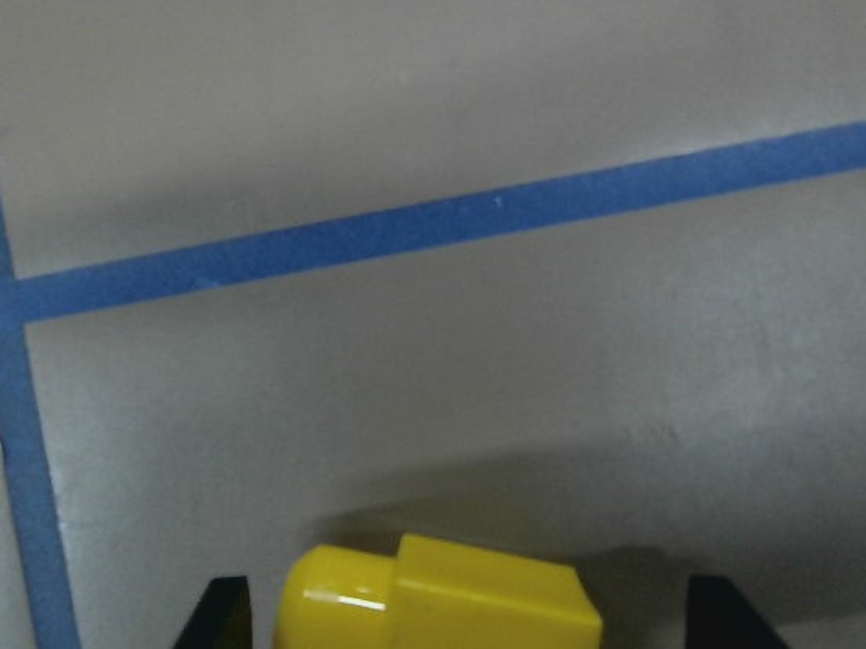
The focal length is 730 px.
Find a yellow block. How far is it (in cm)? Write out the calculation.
Location: (447, 623)
Opposite edges: (278, 619), (600, 619)
Apparent size = 600 - 278 = 322 px
Real size ~ 5.7 cm
Depth = focal length * real size / apparent size = 730 * 5.7 / 322 = 12.9 cm
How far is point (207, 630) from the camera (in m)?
0.125
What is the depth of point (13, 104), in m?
0.162
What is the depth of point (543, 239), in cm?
15.6
